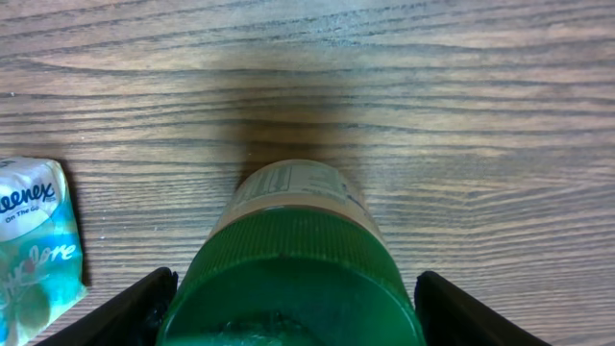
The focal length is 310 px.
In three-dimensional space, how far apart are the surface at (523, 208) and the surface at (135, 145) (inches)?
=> 7.5 inches.
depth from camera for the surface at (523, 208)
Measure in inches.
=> 6.0 inches.
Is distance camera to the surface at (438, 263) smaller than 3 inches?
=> No.
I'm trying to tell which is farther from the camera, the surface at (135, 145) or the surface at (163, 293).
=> The surface at (135, 145).
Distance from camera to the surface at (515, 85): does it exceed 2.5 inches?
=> Yes.
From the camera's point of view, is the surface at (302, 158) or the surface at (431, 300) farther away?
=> The surface at (302, 158).
